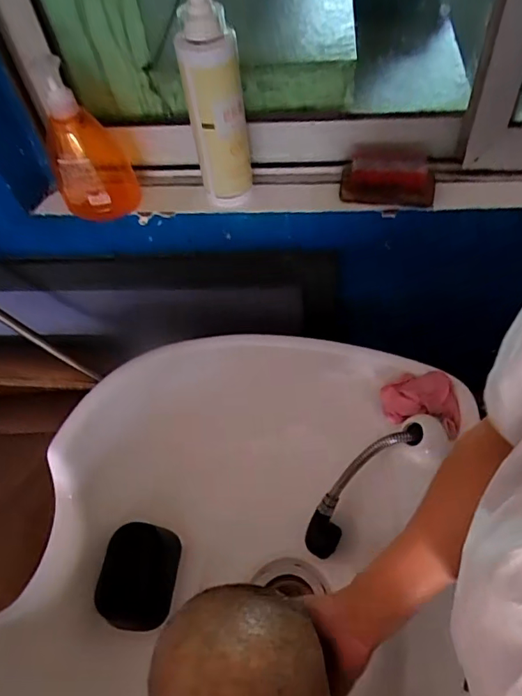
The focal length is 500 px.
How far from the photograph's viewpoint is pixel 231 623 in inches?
15.05

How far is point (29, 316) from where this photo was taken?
0.81 meters

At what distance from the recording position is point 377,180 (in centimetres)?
60.9

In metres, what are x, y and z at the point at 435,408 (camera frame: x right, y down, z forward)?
(0.222, 0.078, 0.623)

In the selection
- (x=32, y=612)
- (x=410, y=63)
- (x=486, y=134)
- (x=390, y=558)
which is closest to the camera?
(x=390, y=558)

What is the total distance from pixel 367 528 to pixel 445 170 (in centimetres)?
48.3

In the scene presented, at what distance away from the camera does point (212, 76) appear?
55.1 cm

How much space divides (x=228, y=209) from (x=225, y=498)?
1.268 feet

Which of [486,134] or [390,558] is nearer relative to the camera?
[390,558]

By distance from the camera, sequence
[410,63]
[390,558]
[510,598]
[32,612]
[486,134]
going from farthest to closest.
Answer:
1. [410,63]
2. [486,134]
3. [32,612]
4. [390,558]
5. [510,598]

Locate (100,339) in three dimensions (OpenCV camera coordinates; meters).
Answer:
(-0.263, -0.011, 0.849)

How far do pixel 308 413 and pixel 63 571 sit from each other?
358 millimetres

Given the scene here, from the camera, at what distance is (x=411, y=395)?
61.1 centimetres

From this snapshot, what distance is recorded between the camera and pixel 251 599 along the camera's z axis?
0.41 metres

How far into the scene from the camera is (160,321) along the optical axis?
2.632 ft

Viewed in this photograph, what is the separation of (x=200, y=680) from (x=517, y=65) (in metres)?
0.66

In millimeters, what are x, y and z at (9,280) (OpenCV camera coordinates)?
(-361, -94, 756)

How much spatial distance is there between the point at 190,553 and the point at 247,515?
9.4 centimetres

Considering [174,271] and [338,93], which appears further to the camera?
[174,271]

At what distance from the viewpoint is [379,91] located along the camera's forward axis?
1.10 metres

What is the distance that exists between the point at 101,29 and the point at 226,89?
0.520 feet

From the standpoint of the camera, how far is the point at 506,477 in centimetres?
28.7

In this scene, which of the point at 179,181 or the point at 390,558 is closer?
the point at 390,558
